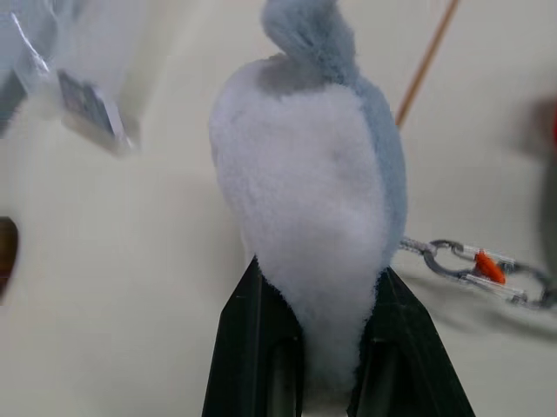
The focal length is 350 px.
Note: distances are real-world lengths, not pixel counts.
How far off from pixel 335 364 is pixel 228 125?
5.3 cm

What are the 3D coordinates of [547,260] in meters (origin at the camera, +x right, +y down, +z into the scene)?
(0.080, 0.015, 0.101)

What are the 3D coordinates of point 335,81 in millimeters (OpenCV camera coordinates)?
(11, -24, 64)

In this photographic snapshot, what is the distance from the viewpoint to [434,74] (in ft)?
0.471

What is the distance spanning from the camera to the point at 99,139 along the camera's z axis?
0.783ft

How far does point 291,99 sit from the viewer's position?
0.220ft

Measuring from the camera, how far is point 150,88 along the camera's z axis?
0.237 m

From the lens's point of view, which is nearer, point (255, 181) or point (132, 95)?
point (255, 181)

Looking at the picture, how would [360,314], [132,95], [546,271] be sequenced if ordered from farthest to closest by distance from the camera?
[132,95], [546,271], [360,314]

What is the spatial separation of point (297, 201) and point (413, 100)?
0.107 m

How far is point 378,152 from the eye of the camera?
6.2 centimetres

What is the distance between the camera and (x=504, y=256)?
0.106m

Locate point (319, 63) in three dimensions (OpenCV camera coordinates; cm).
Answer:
(0.8, -2.7, 6.2)

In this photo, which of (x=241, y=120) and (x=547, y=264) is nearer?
(x=241, y=120)

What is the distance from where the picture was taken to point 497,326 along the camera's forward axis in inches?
3.96

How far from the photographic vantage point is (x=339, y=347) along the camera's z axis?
6.4 centimetres

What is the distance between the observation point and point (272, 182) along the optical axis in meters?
0.065

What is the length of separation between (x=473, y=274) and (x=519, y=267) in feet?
0.043

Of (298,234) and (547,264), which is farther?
(547,264)

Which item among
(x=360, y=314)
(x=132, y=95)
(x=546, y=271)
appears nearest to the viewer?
(x=360, y=314)

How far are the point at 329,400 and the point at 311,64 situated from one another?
0.216 ft

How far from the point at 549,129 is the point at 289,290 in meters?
0.114
